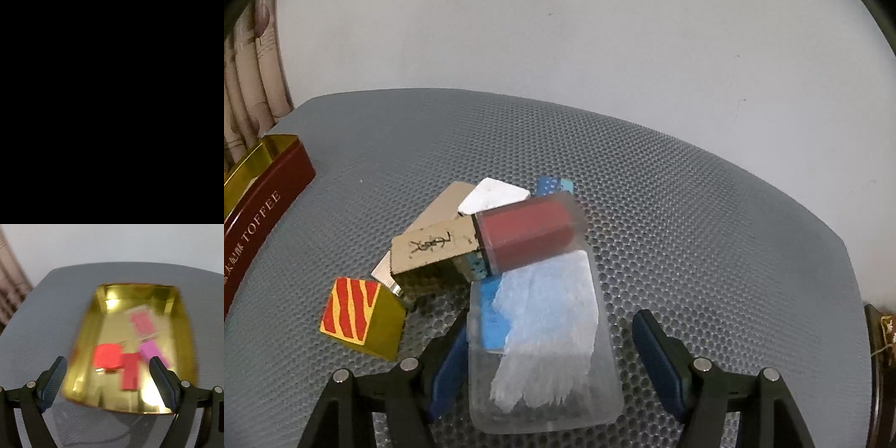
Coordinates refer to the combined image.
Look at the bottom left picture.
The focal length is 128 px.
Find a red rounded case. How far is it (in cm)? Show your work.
Pixel: (107, 356)
Endpoints: (93, 356), (122, 356)
Apparent span = 122 - 93 = 29 px
Real span ≈ 4.5 cm
Depth = focal length * real span / apparent span = 128 * 4.5 / 29 = 19.9 cm
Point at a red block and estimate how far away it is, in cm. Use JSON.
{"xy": [130, 374], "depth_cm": 17.3}
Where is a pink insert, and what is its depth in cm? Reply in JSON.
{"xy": [143, 321], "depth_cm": 22.6}
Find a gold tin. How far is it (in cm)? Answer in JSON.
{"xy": [86, 328], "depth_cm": 21.2}
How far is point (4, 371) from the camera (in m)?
0.224
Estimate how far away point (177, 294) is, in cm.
22.6
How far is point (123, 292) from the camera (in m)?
0.268
